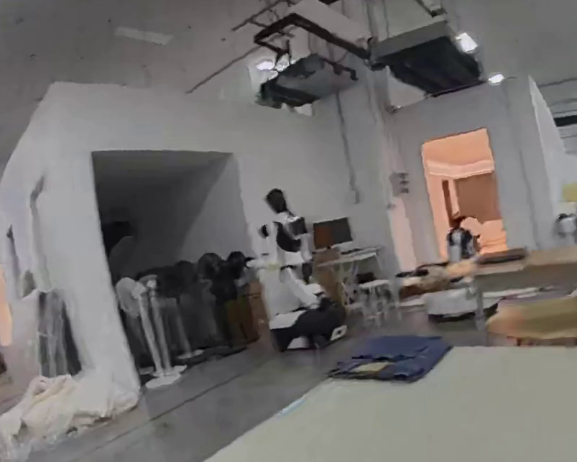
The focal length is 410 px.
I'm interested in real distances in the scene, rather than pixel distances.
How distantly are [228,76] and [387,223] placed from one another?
345.9cm

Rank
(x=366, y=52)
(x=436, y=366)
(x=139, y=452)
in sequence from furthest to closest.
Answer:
(x=366, y=52), (x=139, y=452), (x=436, y=366)

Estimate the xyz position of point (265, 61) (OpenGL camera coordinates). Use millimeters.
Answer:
(-464, 2558, -6035)

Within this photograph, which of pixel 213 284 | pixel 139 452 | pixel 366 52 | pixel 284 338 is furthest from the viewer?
pixel 366 52

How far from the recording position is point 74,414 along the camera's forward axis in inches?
108.80

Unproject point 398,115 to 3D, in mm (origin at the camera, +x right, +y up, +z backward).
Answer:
(1736, 1986, -6607)

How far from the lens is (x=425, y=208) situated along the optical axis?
21.011 feet

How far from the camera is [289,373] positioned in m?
3.182

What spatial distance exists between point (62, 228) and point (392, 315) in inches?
139.81

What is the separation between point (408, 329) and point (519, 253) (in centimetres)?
234.0

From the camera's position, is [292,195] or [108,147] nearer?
[108,147]

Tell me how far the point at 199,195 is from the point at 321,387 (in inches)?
197.20

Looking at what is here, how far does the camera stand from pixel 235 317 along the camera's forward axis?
4.738 m

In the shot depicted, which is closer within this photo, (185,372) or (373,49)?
(185,372)

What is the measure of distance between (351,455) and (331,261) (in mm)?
4164

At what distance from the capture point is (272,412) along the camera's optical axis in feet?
8.057

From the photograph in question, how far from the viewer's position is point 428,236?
20.839 feet

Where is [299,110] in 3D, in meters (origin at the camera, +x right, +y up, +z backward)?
(0.115, 1.997, -6.735)

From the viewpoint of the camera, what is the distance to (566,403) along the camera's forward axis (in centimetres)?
53.3

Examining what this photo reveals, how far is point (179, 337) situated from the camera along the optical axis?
4.575 meters

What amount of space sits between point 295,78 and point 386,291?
3231 mm

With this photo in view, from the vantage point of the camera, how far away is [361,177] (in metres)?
6.345

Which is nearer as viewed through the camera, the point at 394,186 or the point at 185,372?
the point at 185,372
